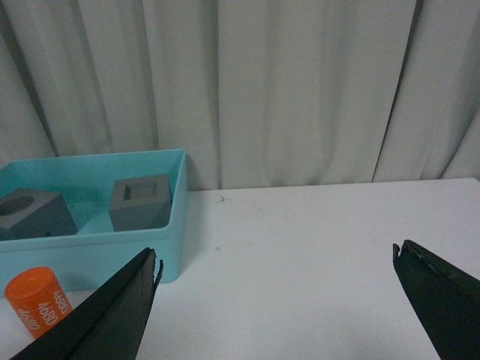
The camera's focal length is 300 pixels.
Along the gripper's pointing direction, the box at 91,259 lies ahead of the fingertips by 19.7 cm.
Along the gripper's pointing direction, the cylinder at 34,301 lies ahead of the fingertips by 12.8 cm.
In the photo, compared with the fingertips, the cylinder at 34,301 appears lower.
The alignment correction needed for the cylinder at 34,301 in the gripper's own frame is 22.3 cm left and 19.0 cm down.
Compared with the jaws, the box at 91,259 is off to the left.
